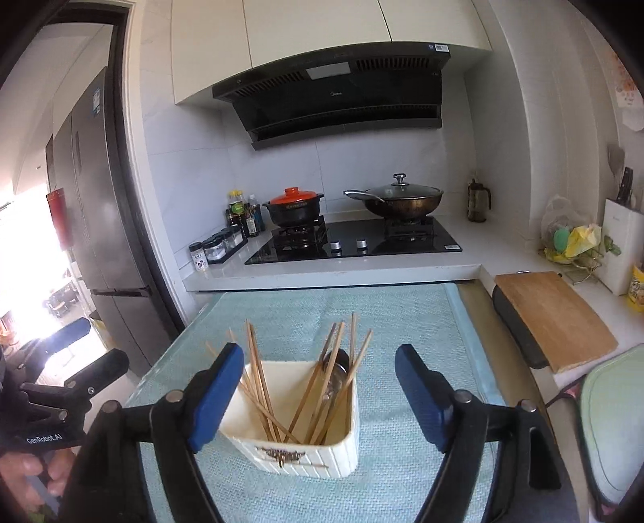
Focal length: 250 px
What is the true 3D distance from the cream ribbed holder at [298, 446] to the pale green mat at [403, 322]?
about 0.407 metres
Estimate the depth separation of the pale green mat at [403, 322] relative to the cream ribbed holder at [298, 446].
about 0.337 metres
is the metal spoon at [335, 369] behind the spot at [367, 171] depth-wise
no
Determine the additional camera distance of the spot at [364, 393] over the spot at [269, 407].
about 0.086 metres
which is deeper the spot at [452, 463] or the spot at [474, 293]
the spot at [474, 293]
